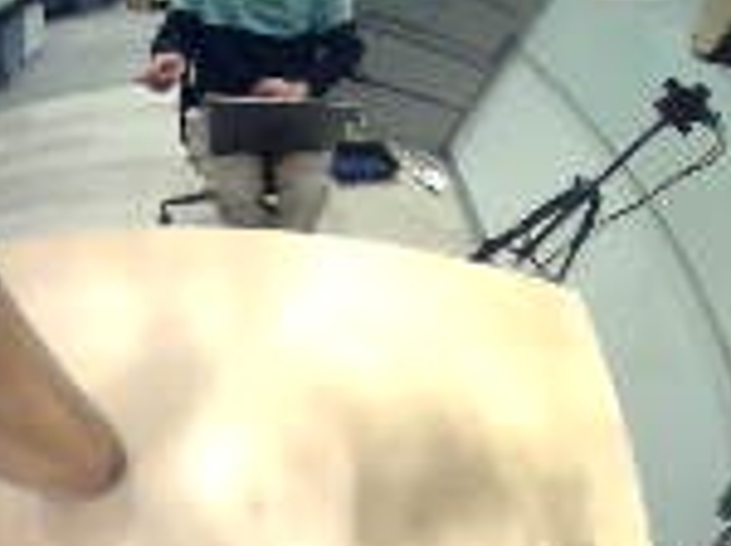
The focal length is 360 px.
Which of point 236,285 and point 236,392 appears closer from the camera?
point 236,392

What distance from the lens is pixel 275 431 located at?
38.4 centimetres

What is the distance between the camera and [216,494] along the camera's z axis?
316mm

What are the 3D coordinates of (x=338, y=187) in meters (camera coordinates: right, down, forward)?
(-0.132, -0.435, 1.959)

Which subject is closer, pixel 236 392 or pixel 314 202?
pixel 236 392

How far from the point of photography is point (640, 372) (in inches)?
39.75

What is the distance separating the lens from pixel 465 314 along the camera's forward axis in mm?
615

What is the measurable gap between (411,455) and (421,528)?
9.5 centimetres

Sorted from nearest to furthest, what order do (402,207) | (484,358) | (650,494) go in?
1. (484,358)
2. (650,494)
3. (402,207)

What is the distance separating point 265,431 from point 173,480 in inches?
4.61

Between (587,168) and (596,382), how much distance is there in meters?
1.101

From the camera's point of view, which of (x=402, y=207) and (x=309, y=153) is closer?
(x=309, y=153)

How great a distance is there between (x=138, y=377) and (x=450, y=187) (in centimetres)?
220.7

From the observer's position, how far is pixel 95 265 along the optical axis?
456 mm

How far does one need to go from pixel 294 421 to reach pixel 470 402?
26.2 cm

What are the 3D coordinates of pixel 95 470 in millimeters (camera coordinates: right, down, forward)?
(-247, 146, 247)

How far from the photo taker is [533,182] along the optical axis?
1.709m

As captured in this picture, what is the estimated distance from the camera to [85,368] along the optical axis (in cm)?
36.3

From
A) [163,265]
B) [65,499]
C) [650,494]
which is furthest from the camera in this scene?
[650,494]

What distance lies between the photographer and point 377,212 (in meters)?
1.935

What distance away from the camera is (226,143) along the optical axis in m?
0.880

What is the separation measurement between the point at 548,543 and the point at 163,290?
0.653 m

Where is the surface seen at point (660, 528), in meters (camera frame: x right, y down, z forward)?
(0.953, 0.681, 0.732)
